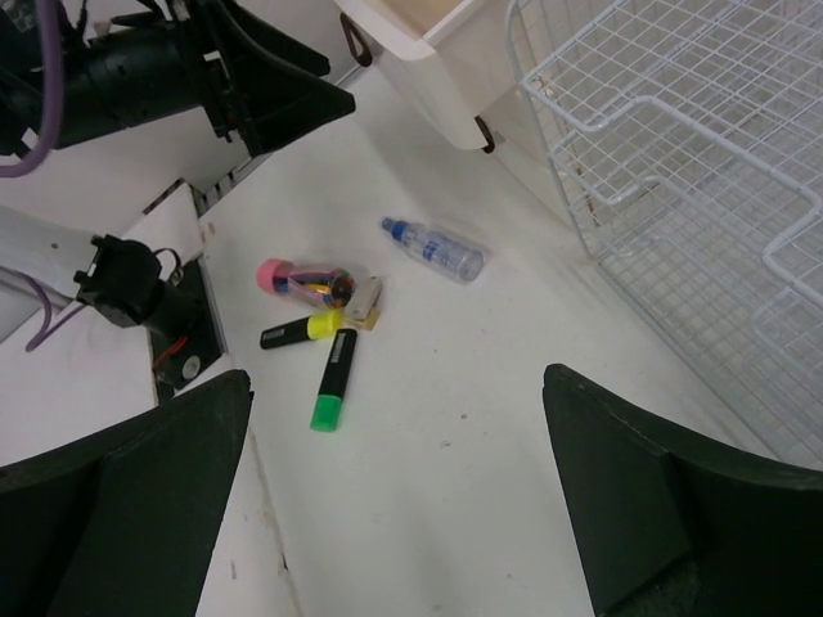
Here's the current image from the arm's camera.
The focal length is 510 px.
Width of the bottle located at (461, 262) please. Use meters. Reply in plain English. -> Around 0.034 meters across.
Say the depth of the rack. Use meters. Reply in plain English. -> The camera is 0.408 meters from the rack.
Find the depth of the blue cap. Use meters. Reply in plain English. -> Estimated at 0.535 meters.
